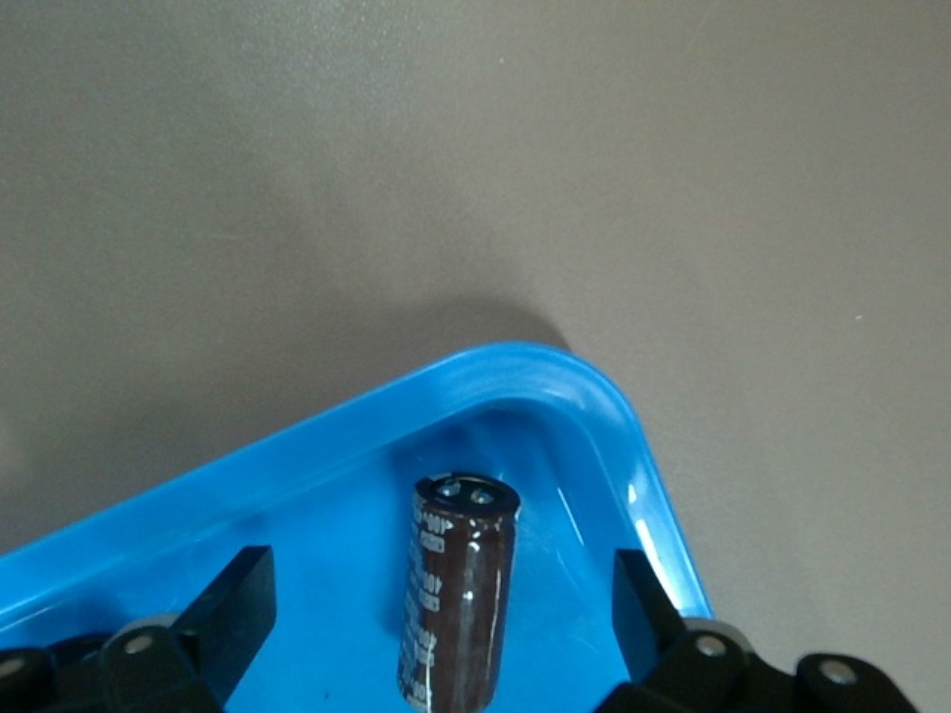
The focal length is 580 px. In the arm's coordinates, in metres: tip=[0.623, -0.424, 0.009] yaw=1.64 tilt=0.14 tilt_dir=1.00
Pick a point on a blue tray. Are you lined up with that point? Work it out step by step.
Blue tray: at (75, 578)
Going straight down, the gripper lands at: (444, 580)
Offset right in the picture: about -0.088 m
Offset up in the picture: about 0.018 m
Picture right, in the arm's axes = (cos(yaw), sin(yaw)) = (cos(1.64), sin(1.64)) = (-0.069, 0.998)
Picture up, in the arm's axes = (-sin(yaw), cos(yaw)) = (-0.998, -0.069)
Move = offset right * picture right + offset up * picture up = -0.088 * (-0.069, 0.998) + 0.018 * (-0.998, -0.069) = (-0.012, -0.089) m
Target = tip + move = (0.623, -0.424) + (-0.012, -0.089) = (0.611, -0.513) m
Length of the move = sqrt((-0.012)^2 + (-0.089)^2) = 0.090 m
Lined up (within 0.02 m)? 0.090 >= 0.02, so no
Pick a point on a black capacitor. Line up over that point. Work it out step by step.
Black capacitor: at (464, 513)
Going straight down, the gripper lands at: (444, 580)
Offset right in the picture: about 0.005 m
Offset up in the picture: about 0.029 m
Picture right, in the arm's axes = (cos(yaw), sin(yaw)) = (cos(1.64), sin(1.64)) = (-0.069, 0.998)
Picture up, in the arm's axes = (-sin(yaw), cos(yaw)) = (-0.998, -0.069)
Move = offset right * picture right + offset up * picture up = 0.005 * (-0.069, 0.998) + 0.029 * (-0.998, -0.069) = (-0.029, 0.003) m
Target = tip + move = (0.623, -0.424) + (-0.029, 0.003) = (0.594, -0.421) m
Length of the move = sqrt((-0.029)^2 + 0.003^2) = 0.029 m
Lined up to begin with (within 0.02 m)? 0.029 >= 0.02, so no
